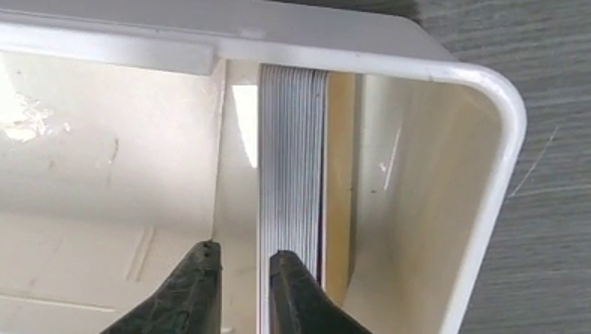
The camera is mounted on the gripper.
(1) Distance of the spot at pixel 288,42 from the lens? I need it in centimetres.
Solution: 14.1 cm
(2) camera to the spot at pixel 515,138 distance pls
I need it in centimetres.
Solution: 14.3 cm
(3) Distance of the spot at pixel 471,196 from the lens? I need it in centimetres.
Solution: 15.7 cm
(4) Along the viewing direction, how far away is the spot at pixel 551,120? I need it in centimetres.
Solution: 21.0 cm
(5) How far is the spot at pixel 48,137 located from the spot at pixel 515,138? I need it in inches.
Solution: 5.7 in
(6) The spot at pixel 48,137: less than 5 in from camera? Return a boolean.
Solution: false
